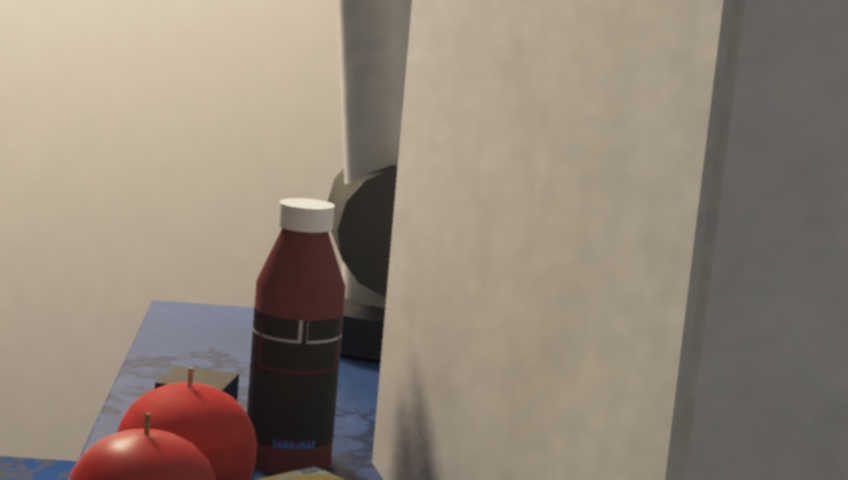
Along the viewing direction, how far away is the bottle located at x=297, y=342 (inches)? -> 35.5 in
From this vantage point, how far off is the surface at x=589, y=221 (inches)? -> 24.9 in
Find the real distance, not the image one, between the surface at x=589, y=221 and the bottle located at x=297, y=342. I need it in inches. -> 12.0 in
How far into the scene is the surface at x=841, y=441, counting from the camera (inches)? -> 22.1 in
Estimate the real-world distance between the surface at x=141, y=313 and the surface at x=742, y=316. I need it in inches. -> 105.0 in
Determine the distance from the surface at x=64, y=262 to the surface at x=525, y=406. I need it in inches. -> 98.8 in
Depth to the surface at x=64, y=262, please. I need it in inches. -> 122.2 in
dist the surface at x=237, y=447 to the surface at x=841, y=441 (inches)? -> 13.8 in
